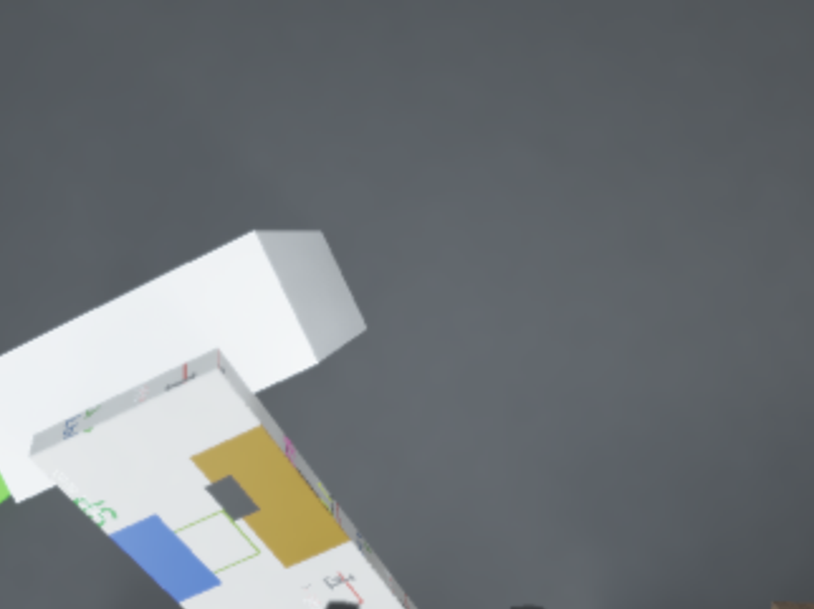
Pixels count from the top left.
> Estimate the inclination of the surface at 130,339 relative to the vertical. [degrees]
About 90 degrees.
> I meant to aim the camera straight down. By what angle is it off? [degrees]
About 7 degrees.
